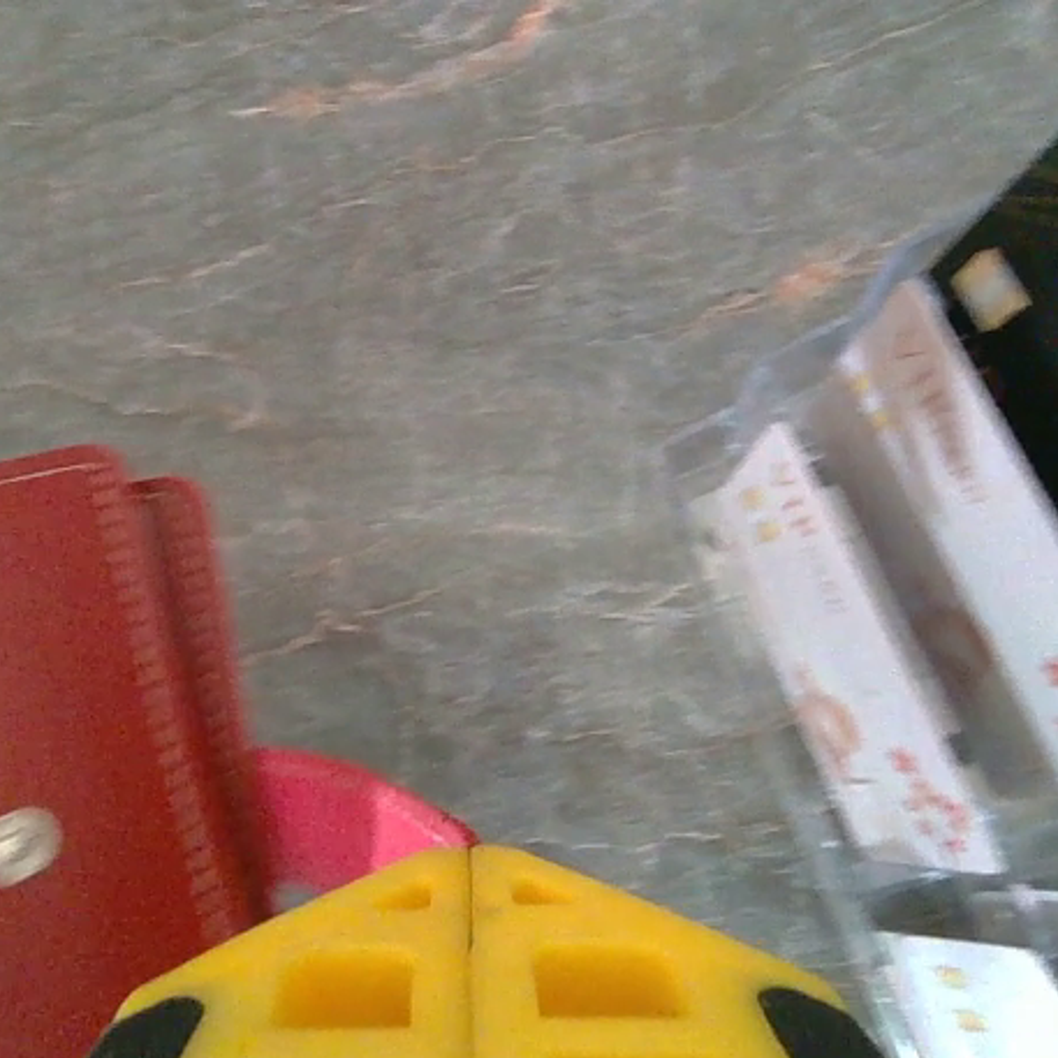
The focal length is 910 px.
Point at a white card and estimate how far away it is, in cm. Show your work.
Location: (869, 728)
Endpoints: (747, 458), (938, 868)
Size in the image = sqrt((938 - 747)^2 + (868 - 458)^2) = 452 px
Actual size: about 8.5 cm
Distance = focal length * actual size / size in the image = 910 * 8.5 / 452 = 17.1 cm
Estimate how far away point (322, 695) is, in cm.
24.8
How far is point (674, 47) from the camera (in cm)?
24.2
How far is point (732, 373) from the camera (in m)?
0.224
